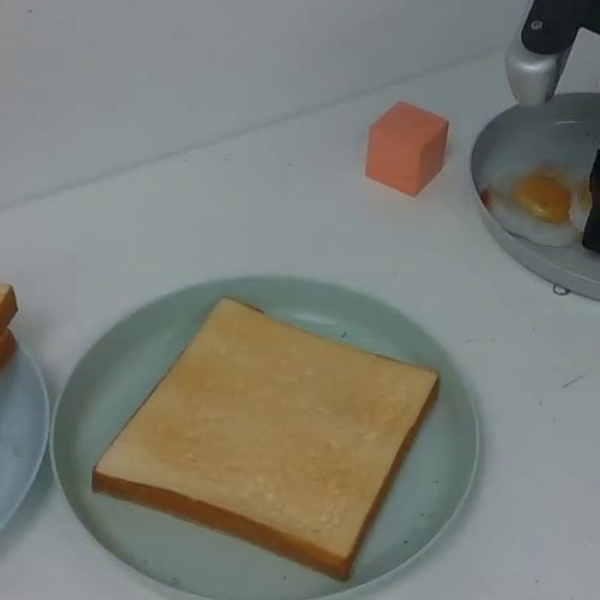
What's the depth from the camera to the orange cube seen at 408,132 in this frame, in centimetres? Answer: It's about 66.0 cm away.
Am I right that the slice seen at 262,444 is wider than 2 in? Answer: yes
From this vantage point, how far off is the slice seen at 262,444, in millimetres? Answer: 498 mm, roughly.
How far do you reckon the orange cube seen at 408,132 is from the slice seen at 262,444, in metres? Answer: Approximately 0.234 m.
